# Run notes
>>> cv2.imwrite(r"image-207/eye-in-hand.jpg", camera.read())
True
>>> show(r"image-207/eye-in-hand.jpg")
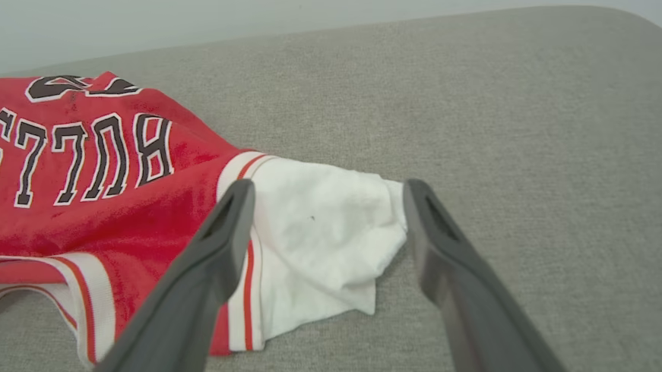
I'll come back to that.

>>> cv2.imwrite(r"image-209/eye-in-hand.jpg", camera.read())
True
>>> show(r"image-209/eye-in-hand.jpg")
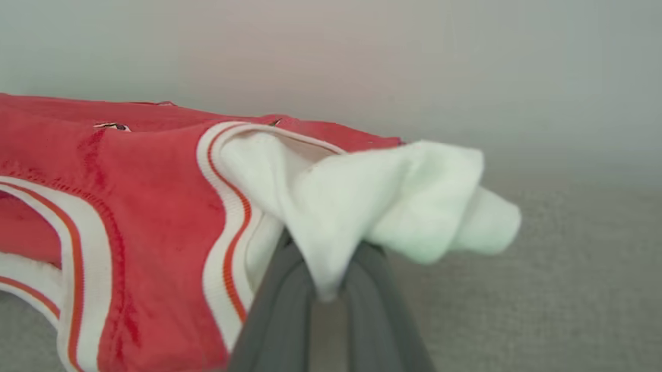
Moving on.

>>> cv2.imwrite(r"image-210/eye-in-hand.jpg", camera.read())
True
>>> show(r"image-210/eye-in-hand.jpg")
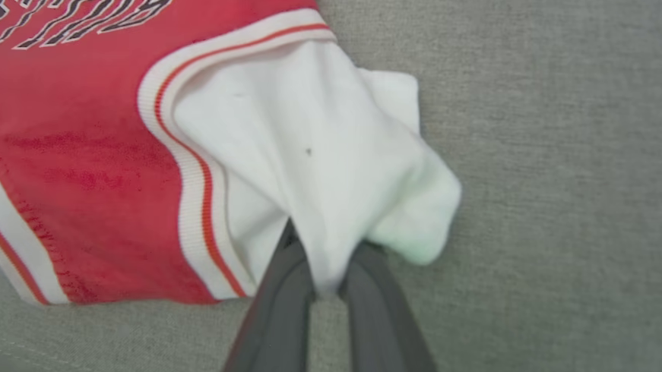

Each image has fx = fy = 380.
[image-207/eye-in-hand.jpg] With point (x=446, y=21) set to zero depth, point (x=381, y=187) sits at -8.7 inches.
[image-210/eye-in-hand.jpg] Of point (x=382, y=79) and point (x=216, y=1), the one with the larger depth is point (x=216, y=1).
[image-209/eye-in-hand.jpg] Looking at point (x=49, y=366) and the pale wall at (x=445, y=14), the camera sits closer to point (x=49, y=366).
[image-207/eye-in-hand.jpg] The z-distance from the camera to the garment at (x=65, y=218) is 8.8 inches.
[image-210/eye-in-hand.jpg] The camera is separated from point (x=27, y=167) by 6.0 inches.
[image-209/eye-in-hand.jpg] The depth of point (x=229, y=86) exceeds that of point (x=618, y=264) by 10.2 inches.
